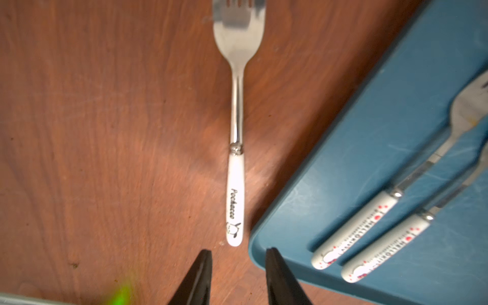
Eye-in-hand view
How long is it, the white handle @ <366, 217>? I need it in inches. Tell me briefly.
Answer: About 3.2 inches.
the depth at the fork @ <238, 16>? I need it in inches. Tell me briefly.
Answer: Close to 3.0 inches.
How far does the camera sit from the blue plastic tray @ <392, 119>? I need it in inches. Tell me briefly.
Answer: Approximately 3.8 inches.
